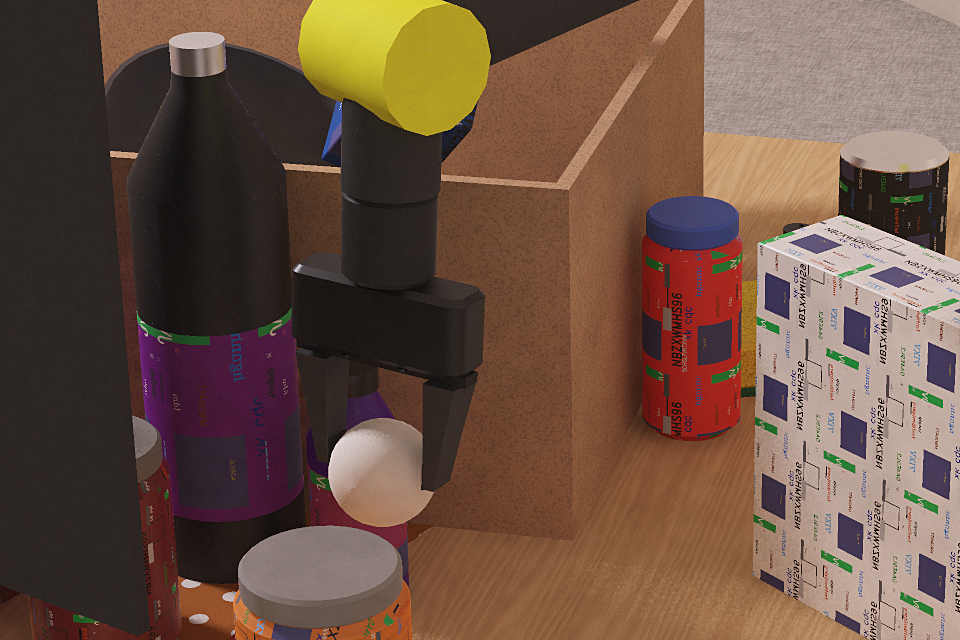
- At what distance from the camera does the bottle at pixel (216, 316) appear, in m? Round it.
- 1.5 metres
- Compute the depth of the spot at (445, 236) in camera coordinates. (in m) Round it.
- 1.6 metres
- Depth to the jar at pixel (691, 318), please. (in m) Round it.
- 1.7 metres
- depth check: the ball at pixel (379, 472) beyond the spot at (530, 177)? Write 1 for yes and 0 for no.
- 0
